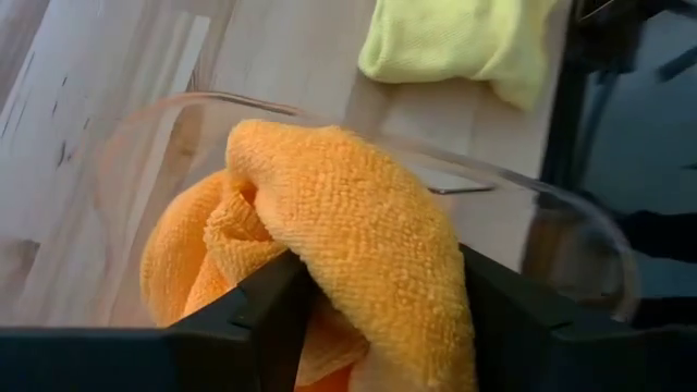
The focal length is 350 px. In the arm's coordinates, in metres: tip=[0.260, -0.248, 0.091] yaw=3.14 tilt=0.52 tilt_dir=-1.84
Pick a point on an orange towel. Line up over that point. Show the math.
Orange towel: pixel (349, 218)
Going straight down, the gripper lands at: (383, 260)
Offset right in the image ≈ -0.014 m
Offset up in the image ≈ 0.011 m
Image right, in the arm's axes = (cos(yaw), sin(yaw)) = (cos(3.14), sin(3.14)) = (-1.000, 0.002)
Image up, in the arm's axes = (-sin(yaw), cos(yaw)) = (-0.002, -1.000)
Move = offset right × image right + offset up × image up = -0.014 × (-1.000, 0.002) + 0.011 × (-0.002, -1.000) = (0.014, -0.011) m
Goal = tip + move = (0.260, -0.248) + (0.014, -0.011) = (0.274, -0.259) m
Length of the move = √(0.014² + (-0.011)²) = 0.018 m
Lined up to begin with (within 0.02 m)? 0.018 < 0.02, so yes
